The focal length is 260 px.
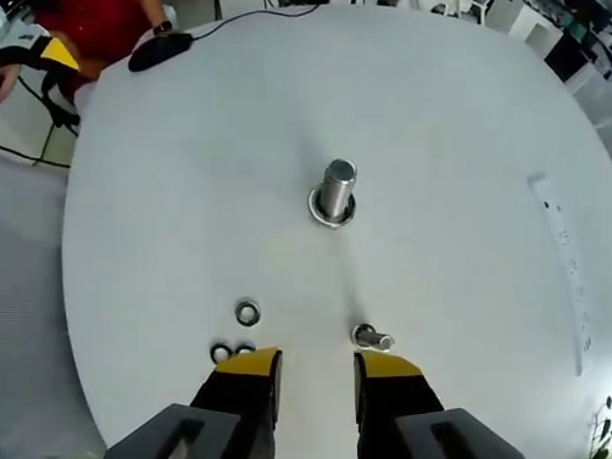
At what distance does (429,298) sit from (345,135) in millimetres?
171

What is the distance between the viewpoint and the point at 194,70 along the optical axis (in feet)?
0.927

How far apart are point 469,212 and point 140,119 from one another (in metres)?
0.388

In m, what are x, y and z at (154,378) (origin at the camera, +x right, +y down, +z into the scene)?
(-0.130, 0.125, 0.166)

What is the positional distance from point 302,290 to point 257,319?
4.2cm

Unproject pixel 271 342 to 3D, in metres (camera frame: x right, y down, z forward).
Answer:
(-0.026, 0.086, 0.182)

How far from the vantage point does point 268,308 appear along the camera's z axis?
190 mm

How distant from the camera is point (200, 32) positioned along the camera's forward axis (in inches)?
12.76

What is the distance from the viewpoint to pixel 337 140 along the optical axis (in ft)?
0.790

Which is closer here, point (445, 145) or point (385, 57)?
point (445, 145)

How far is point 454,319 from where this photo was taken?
188mm

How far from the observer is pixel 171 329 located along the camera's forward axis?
0.595ft

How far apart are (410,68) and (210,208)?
318mm

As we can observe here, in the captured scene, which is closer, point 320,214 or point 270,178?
point 320,214

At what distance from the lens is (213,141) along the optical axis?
0.783ft

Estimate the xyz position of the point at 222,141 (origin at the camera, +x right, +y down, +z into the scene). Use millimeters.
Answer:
(-83, -88, 239)

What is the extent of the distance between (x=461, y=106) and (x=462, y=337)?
0.283 meters

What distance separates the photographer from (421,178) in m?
0.230

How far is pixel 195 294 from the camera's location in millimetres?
192

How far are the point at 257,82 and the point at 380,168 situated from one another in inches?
6.99

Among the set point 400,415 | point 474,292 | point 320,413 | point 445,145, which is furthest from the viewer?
point 445,145

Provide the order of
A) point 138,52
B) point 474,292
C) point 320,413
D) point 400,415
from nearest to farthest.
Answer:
point 400,415
point 320,413
point 474,292
point 138,52
